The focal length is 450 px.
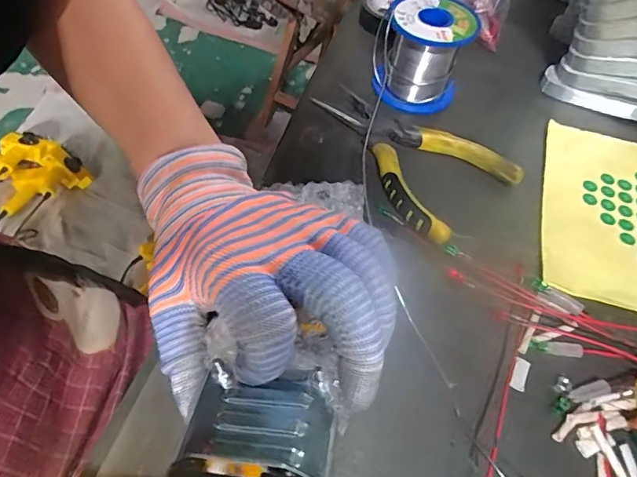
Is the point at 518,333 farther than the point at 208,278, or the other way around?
the point at 518,333

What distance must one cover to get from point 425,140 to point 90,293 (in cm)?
29.6

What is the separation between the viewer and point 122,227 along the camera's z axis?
1166mm

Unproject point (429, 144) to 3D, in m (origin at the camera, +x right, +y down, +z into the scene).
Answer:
(0.080, -0.068, 0.329)

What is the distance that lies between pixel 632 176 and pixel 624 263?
0.268 ft

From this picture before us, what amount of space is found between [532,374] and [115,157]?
1.359 metres

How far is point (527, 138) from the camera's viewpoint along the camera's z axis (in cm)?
35.5

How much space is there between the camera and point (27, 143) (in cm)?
118.7

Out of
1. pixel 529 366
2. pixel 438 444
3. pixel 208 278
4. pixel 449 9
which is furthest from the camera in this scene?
pixel 449 9

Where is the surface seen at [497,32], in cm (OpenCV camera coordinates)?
(16.2, -18.8, 41.1)

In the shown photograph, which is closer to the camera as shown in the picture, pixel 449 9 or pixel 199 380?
pixel 199 380

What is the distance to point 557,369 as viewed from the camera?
0.808 feet

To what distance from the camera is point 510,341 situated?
0.823 feet

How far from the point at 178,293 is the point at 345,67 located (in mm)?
268

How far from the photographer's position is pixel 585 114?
379 mm

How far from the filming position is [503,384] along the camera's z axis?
24.1 centimetres

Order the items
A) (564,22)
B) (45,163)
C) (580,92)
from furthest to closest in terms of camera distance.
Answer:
(45,163) → (564,22) → (580,92)

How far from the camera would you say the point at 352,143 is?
337mm

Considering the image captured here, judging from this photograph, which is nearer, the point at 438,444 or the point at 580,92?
the point at 438,444

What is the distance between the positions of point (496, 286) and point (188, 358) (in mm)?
177

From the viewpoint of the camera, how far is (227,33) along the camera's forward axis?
5.988ft

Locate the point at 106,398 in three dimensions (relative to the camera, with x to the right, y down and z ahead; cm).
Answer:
(-15.7, 11.7, 33.5)

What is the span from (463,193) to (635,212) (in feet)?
0.374
